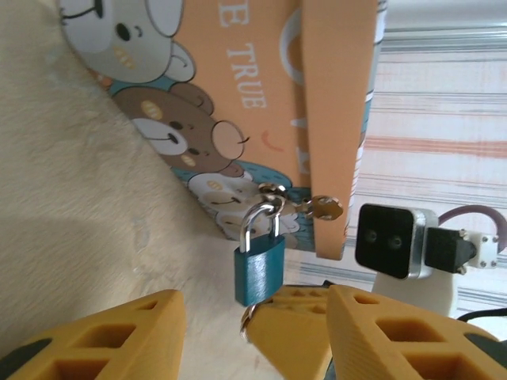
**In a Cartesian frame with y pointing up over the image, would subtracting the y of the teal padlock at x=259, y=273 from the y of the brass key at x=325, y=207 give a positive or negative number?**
positive

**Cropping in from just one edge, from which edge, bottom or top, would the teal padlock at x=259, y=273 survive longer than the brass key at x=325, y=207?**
top

